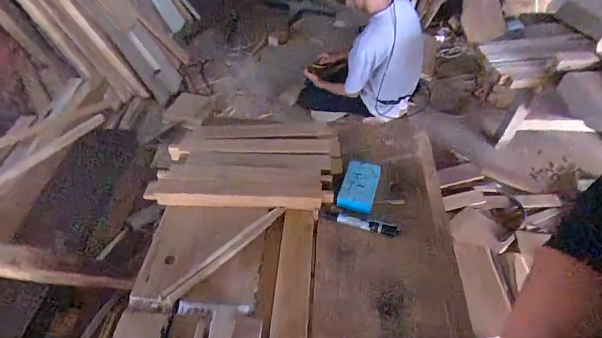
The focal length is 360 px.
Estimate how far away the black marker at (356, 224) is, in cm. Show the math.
Opposite edges: (320, 213), (400, 232)
Real size across the view: about 13.9 cm
Size in pixels = sqrt((400 - 320)^2 + (232 - 213)^2) = 82 px
Distance from the camera = focal length * real size / size in pixels = 360 * 13.9 / 82 = 61.0 cm
